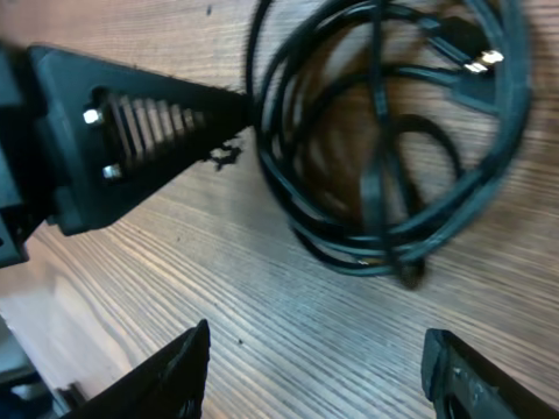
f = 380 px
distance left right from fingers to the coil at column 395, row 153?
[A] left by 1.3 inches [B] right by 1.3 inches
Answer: B
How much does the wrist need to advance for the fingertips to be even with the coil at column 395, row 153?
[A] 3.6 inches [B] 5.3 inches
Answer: A
